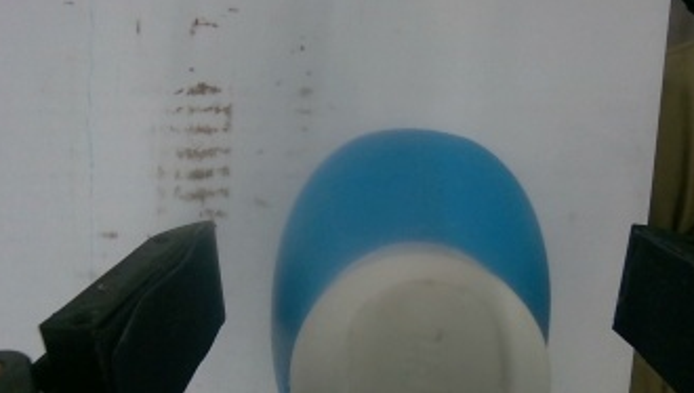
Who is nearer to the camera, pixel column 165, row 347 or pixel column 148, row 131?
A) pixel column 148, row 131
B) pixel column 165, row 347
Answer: B) pixel column 165, row 347
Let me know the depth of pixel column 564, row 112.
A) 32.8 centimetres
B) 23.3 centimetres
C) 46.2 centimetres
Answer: B) 23.3 centimetres
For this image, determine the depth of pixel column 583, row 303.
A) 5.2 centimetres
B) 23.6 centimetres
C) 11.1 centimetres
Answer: B) 23.6 centimetres
